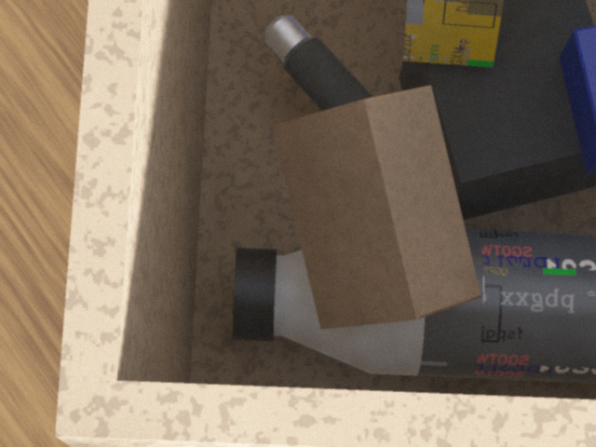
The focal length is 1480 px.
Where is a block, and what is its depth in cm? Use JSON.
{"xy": [511, 112], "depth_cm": 46.5}
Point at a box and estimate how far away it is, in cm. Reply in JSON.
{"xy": [377, 210], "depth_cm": 41.1}
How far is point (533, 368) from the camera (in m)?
0.467
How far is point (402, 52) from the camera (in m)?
0.528
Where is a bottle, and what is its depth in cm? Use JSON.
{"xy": [467, 340], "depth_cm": 46.0}
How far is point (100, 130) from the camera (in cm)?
29.3
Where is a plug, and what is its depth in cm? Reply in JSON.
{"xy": [313, 65], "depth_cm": 48.7}
